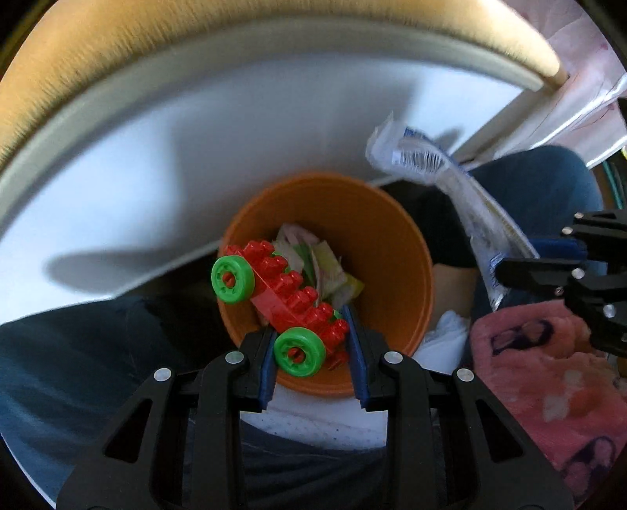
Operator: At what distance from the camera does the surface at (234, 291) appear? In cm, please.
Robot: 9.5
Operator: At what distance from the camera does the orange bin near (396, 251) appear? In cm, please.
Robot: 31.4
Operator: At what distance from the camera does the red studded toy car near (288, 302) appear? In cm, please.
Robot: 9.6
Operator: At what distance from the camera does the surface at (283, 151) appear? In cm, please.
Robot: 23.6
